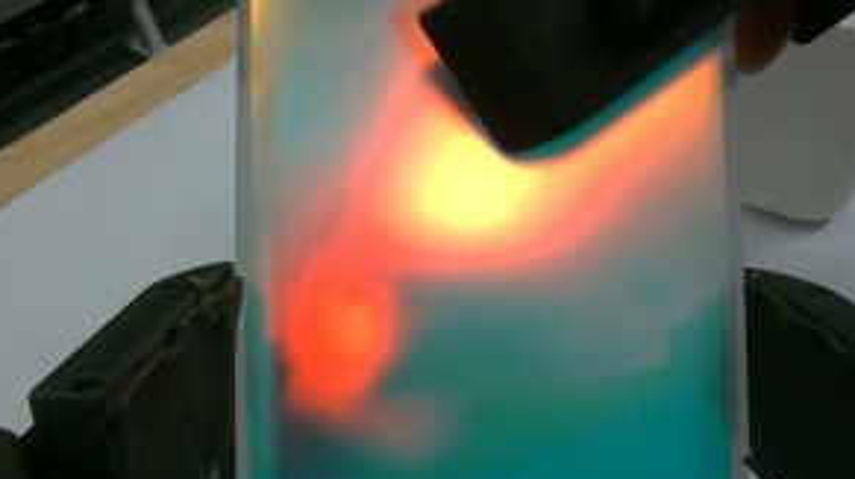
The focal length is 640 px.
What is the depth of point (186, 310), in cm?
8.2
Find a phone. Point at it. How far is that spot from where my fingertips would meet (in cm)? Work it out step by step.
Where the fingertips would meet: at (477, 325), depth ≈ 11.4 cm
Phone: at (492, 371), depth ≈ 8.9 cm
Ahead = object depth − fingertip depth = 8.9 − 11.4 = -2.5 cm
Right of the fingertips ≈ 0.0 cm
Down from the fingertips ≈ 0.5 cm
Distance = √(ahead² + right² + down²) = √((-2.5)² + 0.0² + 0.5²) = 2.5 cm
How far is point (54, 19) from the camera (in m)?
1.891
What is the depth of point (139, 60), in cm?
177.2
